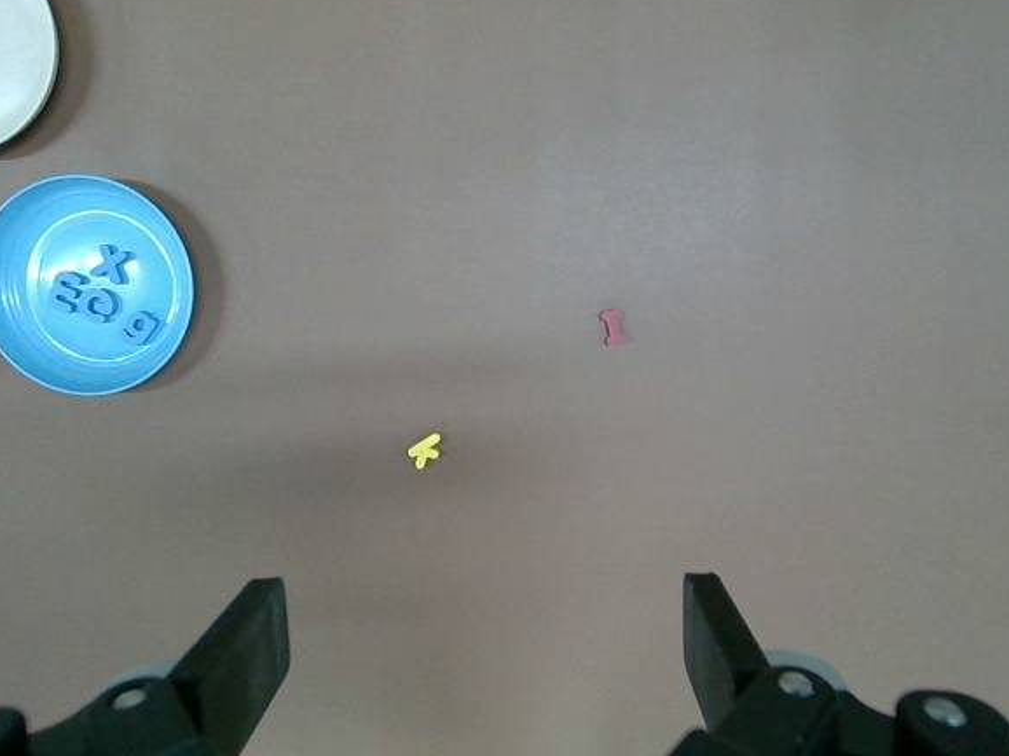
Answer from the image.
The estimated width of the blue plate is 20 cm.
